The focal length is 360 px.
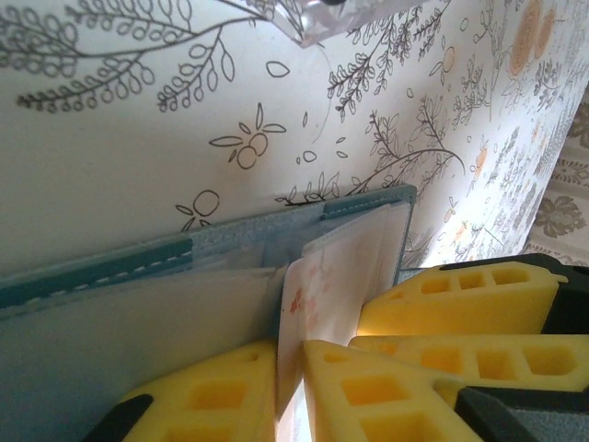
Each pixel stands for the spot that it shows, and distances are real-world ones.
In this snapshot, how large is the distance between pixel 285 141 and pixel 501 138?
19.6 cm

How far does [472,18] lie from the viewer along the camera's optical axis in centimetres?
13.3

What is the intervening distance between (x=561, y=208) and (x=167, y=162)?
2.027 ft

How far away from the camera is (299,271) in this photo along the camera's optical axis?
0.085 m

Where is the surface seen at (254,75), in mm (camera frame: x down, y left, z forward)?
(-28, 8, 69)

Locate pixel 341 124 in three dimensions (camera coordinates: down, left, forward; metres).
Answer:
(-0.026, -0.012, 0.096)

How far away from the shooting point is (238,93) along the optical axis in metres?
0.068

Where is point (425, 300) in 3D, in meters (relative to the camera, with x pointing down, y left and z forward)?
(0.026, -0.043, 0.120)

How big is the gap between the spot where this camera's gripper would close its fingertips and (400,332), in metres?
0.046

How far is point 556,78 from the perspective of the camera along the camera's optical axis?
0.936 feet

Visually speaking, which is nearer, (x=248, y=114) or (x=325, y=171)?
(x=248, y=114)

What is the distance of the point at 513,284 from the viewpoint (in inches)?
4.40

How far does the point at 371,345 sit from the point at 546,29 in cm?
22.5

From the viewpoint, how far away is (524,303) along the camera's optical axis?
110 mm

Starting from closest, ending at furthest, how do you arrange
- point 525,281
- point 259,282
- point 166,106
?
point 166,106 → point 259,282 → point 525,281

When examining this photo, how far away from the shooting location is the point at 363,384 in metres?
0.069

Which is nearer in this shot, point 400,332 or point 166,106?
point 166,106

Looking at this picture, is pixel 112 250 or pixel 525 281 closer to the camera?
pixel 112 250

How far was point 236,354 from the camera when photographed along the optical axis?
7.9 cm

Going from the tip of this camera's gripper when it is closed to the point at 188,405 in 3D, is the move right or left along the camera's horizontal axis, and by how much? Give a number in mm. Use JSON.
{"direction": "left", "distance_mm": 21}

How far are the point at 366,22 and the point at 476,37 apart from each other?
7.9cm

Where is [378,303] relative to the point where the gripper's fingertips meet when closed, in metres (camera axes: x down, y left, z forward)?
(-0.006, -0.027, 0.032)

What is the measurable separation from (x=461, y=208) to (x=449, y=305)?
11.0 centimetres

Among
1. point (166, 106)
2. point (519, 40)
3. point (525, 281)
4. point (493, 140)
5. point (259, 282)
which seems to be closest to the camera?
point (166, 106)

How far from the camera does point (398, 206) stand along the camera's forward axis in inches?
5.32

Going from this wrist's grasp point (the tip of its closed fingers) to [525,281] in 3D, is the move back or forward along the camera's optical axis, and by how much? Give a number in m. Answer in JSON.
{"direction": "forward", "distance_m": 0.021}
